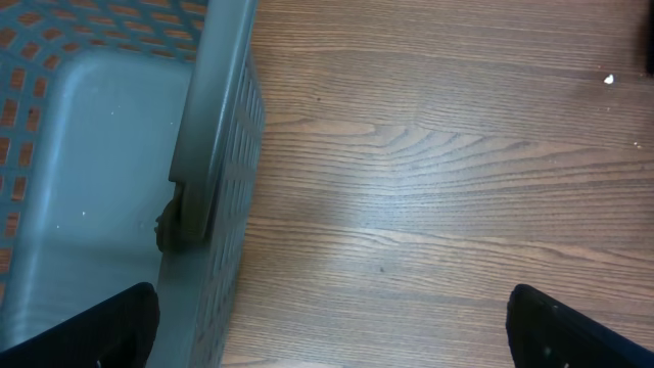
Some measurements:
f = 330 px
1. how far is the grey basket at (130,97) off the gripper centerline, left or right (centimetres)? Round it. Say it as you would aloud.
Left by twenty-three centimetres
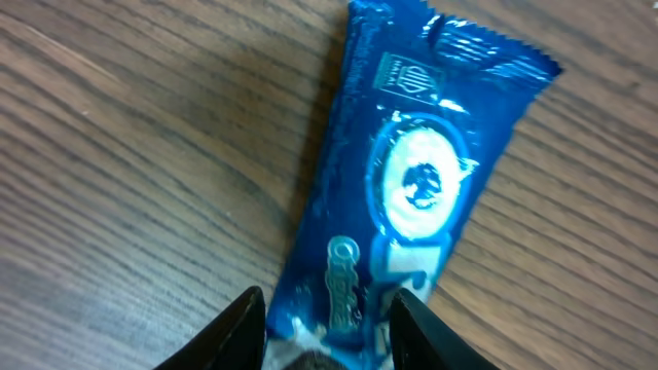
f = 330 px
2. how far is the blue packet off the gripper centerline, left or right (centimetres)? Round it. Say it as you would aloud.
Right by three centimetres
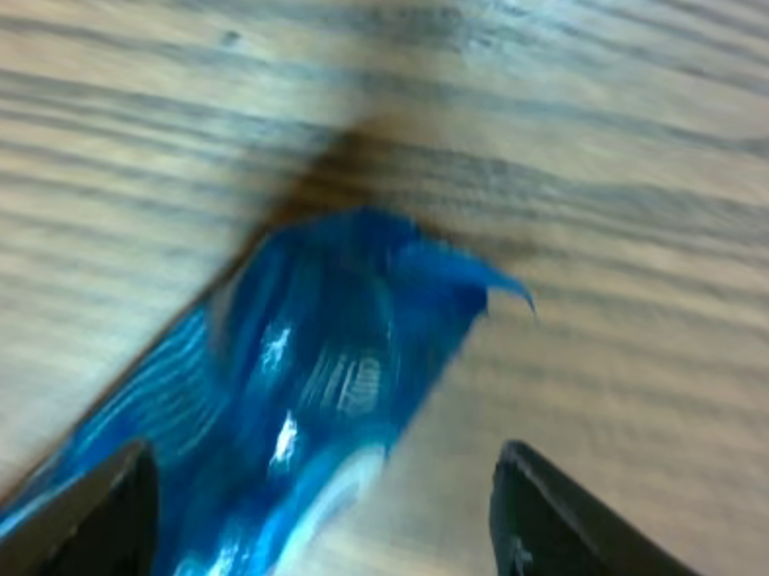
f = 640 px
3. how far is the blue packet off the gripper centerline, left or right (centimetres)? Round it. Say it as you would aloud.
Left by one centimetre
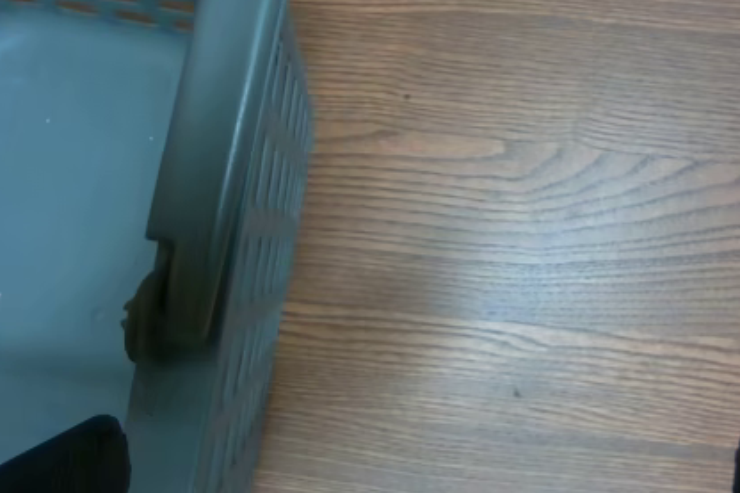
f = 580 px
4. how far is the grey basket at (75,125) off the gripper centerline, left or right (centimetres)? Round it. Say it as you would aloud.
Left by twenty-four centimetres
